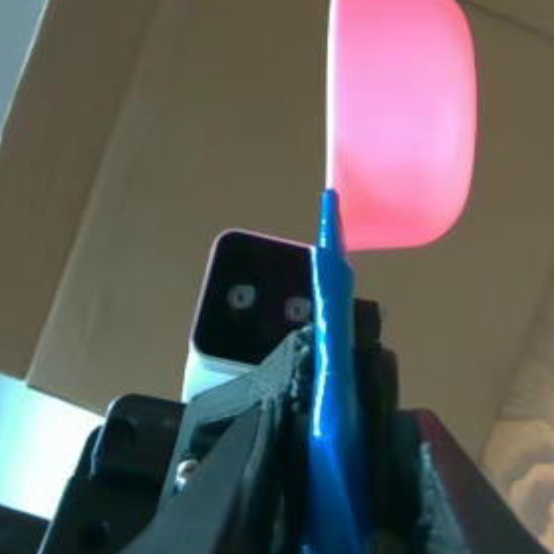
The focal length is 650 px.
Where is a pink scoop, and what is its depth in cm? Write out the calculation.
Location: (402, 56)
Opposite edges: (328, 109), (475, 109)
Apparent span = 475 - 328 = 147 px
Real span ≈ 3.2 cm
Depth = focal length × real span / apparent span = 650 × 3.2 / 147 = 14.1 cm
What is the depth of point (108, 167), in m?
0.822
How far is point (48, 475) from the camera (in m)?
2.106
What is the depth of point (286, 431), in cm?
8.8
